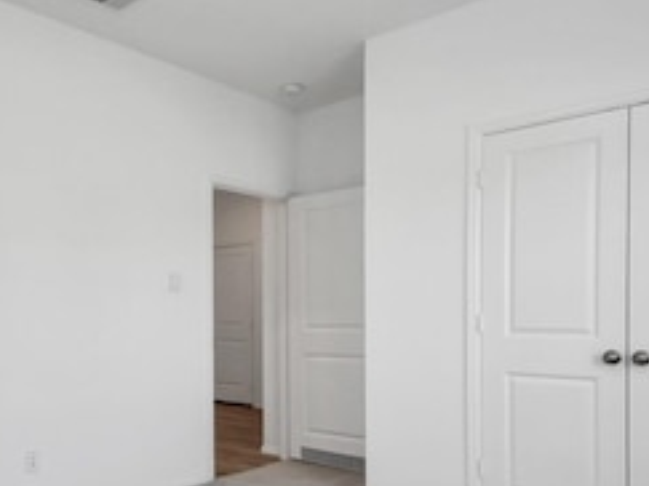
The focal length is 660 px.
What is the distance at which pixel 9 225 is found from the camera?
322 cm

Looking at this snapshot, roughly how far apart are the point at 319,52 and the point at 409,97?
2.33 feet

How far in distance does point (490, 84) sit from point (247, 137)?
1879 mm

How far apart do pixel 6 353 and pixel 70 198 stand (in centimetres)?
92

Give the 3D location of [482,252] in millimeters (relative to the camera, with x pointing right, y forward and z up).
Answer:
(769, 3487, -71)

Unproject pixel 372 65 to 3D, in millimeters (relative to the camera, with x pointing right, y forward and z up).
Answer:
(235, 3942, 982)

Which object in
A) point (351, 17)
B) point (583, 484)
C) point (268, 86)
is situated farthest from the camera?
point (268, 86)

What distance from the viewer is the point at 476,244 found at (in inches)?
138

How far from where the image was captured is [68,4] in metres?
3.38

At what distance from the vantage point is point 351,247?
481 centimetres

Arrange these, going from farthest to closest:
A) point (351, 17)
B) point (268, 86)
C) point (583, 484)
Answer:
point (268, 86)
point (351, 17)
point (583, 484)

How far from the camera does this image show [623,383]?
10.1 ft

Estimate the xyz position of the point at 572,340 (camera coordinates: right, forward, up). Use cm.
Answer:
(113, 320, -48)

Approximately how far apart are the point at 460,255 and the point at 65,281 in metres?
2.11

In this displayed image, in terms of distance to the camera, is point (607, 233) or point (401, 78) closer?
point (607, 233)

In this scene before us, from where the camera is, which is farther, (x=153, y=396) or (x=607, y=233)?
(x=153, y=396)

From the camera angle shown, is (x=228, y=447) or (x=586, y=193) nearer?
(x=586, y=193)

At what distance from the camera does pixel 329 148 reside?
5053 mm

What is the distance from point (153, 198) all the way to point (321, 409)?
6.59 feet

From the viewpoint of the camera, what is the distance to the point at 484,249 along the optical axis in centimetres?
348

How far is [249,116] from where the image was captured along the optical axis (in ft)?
15.8

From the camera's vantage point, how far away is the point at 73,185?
140 inches

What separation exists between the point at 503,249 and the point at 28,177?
245 cm
